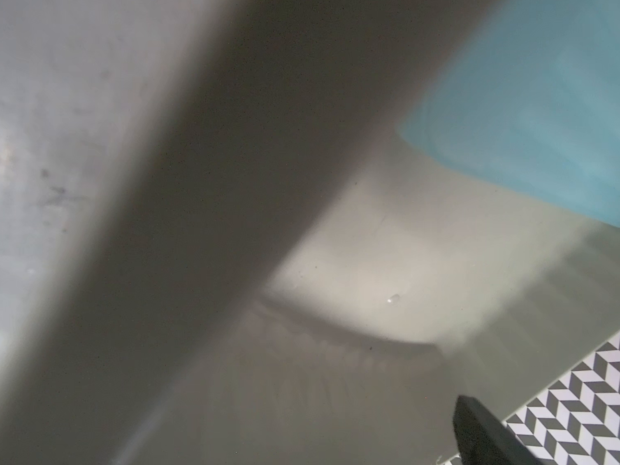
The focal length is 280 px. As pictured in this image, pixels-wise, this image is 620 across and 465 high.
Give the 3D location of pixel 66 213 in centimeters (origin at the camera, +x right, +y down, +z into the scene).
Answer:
(-6.0, -0.4, 6.9)

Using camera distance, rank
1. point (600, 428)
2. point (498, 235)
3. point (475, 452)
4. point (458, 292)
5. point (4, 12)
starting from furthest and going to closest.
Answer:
point (600, 428), point (458, 292), point (498, 235), point (475, 452), point (4, 12)

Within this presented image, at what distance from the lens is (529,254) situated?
165 millimetres

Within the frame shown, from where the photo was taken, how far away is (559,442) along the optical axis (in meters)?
0.453

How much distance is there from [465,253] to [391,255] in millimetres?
44

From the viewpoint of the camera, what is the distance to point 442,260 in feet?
0.447

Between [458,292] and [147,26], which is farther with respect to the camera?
[458,292]

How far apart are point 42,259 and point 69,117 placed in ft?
0.124

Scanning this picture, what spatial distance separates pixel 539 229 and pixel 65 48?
0.201 m

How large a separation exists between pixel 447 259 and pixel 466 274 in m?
0.024

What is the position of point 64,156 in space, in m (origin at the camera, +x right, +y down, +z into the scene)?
(-0.054, -0.016, 0.062)

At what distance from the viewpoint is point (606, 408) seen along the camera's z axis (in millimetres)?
426

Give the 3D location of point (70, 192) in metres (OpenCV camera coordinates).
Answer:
(-0.057, -0.009, 0.066)

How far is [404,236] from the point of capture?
0.399 ft

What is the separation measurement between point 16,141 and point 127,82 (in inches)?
0.95

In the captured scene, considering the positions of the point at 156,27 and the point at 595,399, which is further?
the point at 595,399

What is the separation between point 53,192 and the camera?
65mm

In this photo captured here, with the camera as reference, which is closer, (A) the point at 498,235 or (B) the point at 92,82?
(B) the point at 92,82

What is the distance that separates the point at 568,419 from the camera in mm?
450

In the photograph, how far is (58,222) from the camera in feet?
0.227

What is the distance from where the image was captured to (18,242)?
0.221ft

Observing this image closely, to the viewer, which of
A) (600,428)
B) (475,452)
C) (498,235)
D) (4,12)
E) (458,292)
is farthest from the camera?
(600,428)
